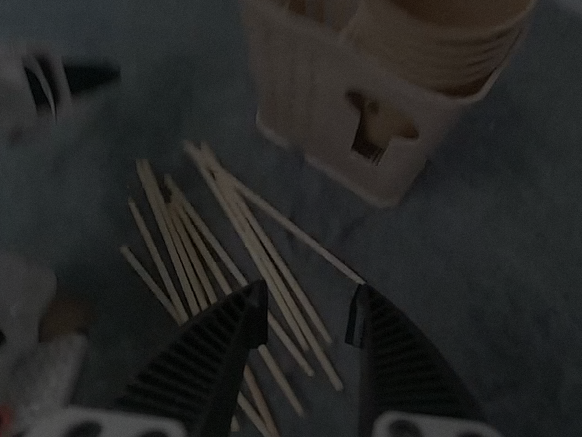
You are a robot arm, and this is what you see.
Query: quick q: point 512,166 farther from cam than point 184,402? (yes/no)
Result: Yes.
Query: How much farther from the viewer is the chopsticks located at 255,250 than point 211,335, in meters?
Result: 0.228 m.
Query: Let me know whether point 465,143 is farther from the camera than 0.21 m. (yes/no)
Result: Yes.
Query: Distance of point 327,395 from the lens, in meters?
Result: 0.298 m.
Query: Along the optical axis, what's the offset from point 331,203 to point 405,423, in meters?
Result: -0.261 m.
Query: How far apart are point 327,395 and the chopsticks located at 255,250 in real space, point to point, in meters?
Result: 0.117 m.
